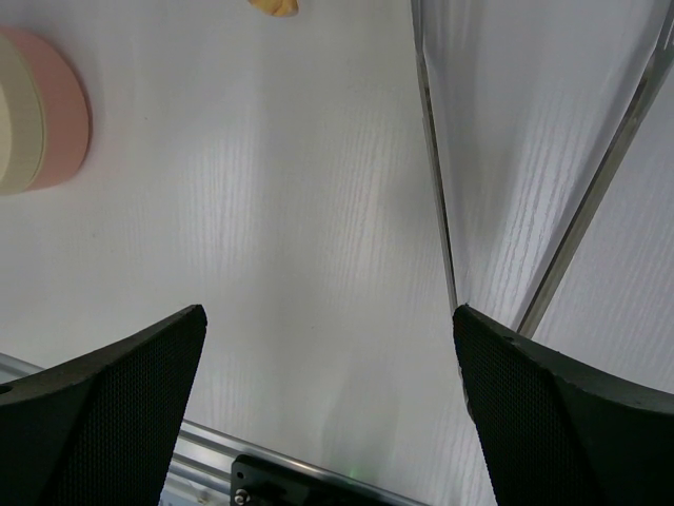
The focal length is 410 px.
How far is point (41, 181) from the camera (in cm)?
29.4
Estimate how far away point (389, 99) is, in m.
0.238
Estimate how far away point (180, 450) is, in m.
0.383
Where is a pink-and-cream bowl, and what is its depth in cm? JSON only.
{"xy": [43, 104], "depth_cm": 26.5}
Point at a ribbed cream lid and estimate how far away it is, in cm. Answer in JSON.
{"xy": [22, 121], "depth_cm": 25.6}
